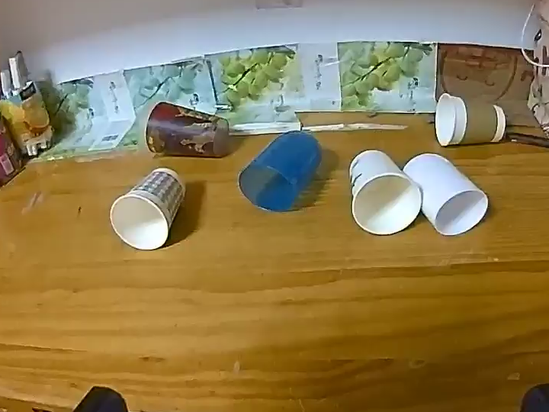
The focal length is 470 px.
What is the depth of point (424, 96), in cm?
73.2
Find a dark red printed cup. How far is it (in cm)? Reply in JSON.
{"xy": [172, 129], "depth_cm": 60.8}
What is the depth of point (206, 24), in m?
0.657
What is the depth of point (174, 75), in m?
0.717
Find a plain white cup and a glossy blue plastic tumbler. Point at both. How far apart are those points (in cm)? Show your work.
Plain white cup: pixel (384, 194), depth ≈ 48.5 cm
Glossy blue plastic tumbler: pixel (282, 171), depth ≈ 51.3 cm
Offset across the image ≈ 11.3 cm
Depth offset = 51.3 - 48.5 = 2.8 cm
Straight-line distance = sqrt(offset across the image^2 + depth offset^2) = sqrt(11.3^2 + 2.8^2) = 11.6 cm
